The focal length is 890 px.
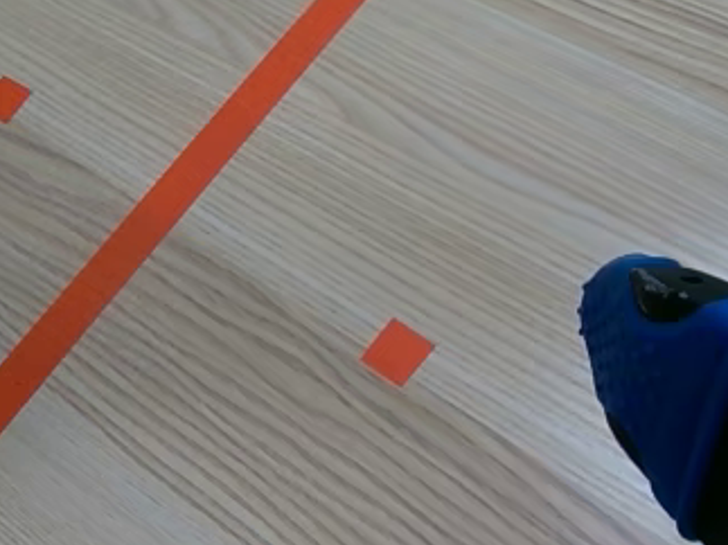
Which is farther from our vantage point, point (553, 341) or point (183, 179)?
point (183, 179)

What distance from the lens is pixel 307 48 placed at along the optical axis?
0.383m

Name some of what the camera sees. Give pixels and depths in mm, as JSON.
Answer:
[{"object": "table", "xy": [679, 23], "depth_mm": 364}]

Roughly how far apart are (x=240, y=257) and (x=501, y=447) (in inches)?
4.84

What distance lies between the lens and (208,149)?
0.368m

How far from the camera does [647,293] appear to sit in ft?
0.329

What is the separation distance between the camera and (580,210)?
13.19 inches

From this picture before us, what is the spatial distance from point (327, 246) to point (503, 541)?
0.414 feet

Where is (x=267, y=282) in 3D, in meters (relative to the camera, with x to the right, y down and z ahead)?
(-0.037, 0.004, 0.339)

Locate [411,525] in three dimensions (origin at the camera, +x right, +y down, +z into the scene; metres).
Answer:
(0.016, 0.084, 0.295)

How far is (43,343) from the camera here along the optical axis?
1.117ft

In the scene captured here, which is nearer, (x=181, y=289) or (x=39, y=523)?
(x=39, y=523)

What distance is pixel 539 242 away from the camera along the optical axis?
33.2 cm

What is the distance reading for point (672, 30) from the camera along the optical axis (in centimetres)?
36.3

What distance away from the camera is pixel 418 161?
1.158 feet

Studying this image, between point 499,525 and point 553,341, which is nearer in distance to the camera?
point 499,525

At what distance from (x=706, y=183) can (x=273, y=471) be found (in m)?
0.191

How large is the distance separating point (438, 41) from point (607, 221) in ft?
0.356
